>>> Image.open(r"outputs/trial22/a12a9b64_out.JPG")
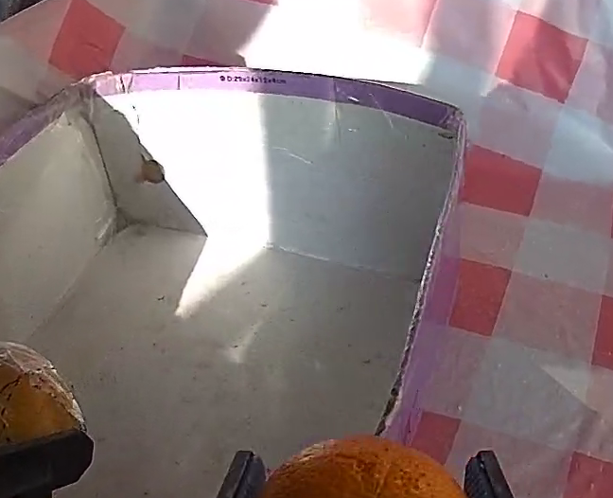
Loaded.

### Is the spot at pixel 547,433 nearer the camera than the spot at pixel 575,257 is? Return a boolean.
True

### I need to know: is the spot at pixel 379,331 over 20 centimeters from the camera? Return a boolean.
True

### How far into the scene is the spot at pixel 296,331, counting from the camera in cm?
31.6 centimeters

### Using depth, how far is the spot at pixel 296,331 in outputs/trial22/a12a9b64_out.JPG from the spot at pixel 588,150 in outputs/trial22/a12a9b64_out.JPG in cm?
26.0 centimeters

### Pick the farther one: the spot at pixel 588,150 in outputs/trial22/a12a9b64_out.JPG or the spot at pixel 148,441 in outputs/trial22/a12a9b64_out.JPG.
The spot at pixel 588,150 in outputs/trial22/a12a9b64_out.JPG

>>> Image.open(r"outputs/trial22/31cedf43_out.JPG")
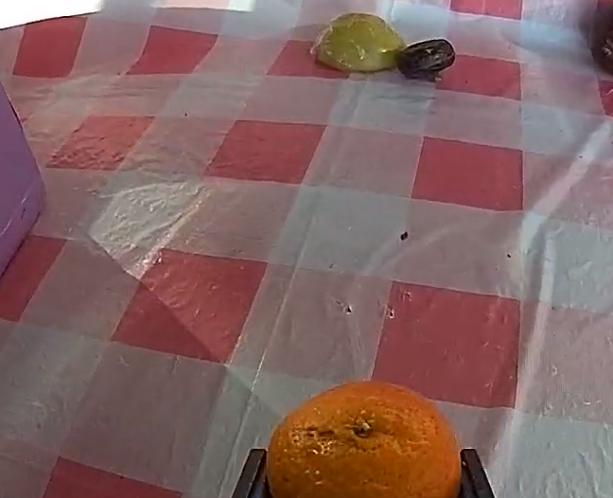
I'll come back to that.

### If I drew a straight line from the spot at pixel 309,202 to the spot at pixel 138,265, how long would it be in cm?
9.0 centimeters

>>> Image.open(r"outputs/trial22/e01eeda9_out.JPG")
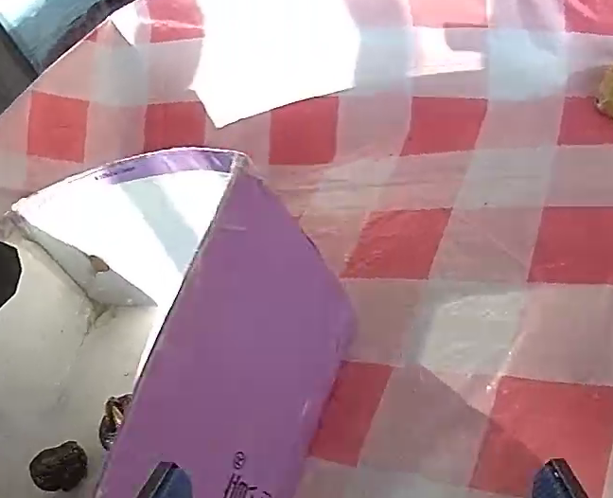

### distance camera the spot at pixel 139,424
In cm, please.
17.8 centimeters

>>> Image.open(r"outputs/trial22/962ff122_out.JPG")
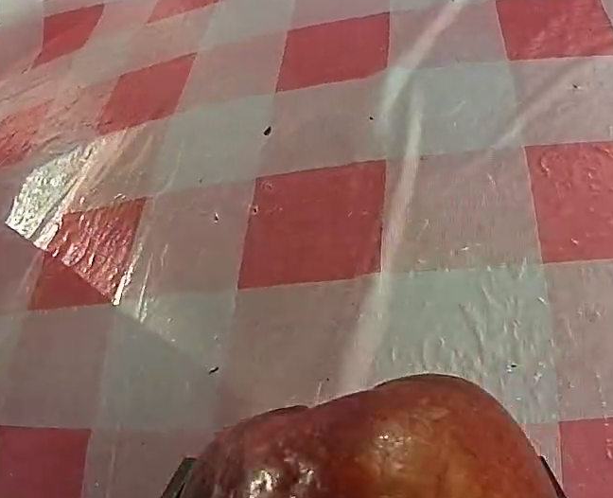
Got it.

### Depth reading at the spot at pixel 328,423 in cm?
7.5 centimeters

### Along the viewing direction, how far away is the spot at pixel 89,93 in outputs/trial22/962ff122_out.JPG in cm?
35.0 centimeters

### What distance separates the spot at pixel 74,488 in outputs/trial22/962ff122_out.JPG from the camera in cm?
19.7 centimeters

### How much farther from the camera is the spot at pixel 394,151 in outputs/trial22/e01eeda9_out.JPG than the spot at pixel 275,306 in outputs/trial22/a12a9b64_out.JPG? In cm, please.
8.2 centimeters

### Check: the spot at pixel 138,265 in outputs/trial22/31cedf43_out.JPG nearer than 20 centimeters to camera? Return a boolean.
False

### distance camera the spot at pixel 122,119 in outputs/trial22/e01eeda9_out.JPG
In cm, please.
48.8 centimeters

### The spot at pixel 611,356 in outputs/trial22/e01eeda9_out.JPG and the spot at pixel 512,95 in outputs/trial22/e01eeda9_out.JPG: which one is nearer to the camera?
The spot at pixel 611,356 in outputs/trial22/e01eeda9_out.JPG

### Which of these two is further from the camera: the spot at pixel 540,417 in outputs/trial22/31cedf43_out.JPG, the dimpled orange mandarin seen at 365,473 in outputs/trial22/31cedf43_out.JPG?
The spot at pixel 540,417 in outputs/trial22/31cedf43_out.JPG

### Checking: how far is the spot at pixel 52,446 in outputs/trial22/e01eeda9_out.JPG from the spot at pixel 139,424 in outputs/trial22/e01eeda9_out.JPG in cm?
25.1 centimeters

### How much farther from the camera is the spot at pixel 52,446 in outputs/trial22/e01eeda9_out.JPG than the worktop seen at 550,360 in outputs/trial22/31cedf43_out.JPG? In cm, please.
15.9 centimeters

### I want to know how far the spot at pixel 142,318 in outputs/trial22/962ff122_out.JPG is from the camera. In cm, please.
23.0 centimeters

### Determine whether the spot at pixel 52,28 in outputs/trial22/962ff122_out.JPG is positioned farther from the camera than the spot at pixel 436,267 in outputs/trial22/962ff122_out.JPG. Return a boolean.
True

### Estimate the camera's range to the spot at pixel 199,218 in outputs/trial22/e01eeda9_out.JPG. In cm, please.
32.2 centimeters

